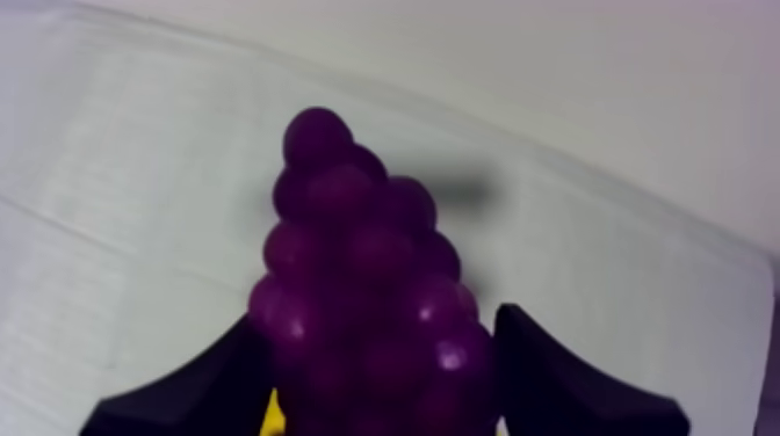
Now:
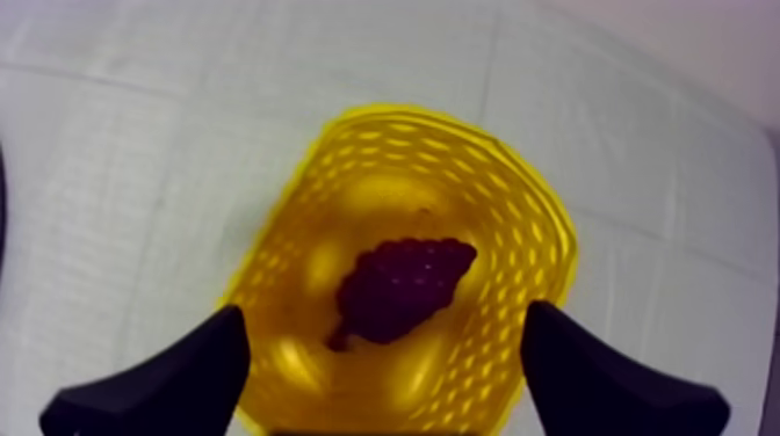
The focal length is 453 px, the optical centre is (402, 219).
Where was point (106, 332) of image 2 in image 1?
out of view
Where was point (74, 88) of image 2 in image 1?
[23, 238]
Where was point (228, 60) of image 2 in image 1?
[172, 230]
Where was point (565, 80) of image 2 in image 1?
[553, 249]
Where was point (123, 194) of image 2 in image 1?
[79, 363]
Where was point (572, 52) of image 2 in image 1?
[567, 211]
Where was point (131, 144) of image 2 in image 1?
[82, 313]
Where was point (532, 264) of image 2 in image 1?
out of view
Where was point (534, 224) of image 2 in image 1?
out of view
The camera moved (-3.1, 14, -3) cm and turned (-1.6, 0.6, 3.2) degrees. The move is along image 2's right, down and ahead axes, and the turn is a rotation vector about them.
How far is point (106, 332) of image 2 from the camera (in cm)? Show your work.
Same point in image 1: out of view, so can't triangulate
Depth by eye: about 28.8 cm
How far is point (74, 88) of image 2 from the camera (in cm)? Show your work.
Same point in image 1: (23, 238)
Lens distortion: too large to triangulate
Depth by eye: about 30.3 cm
